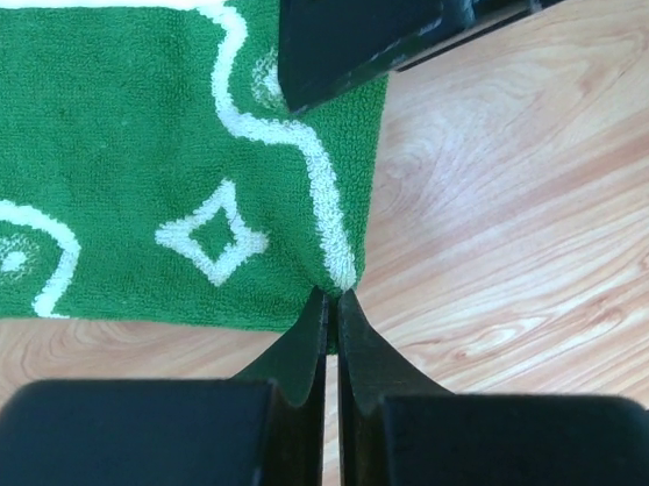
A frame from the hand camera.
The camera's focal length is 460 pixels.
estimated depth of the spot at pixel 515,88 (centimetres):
18.2
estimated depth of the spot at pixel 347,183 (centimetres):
13.4
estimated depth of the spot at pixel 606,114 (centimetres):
18.5
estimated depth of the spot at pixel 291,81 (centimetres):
12.5
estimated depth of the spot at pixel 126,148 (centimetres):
16.0
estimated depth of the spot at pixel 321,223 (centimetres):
13.5
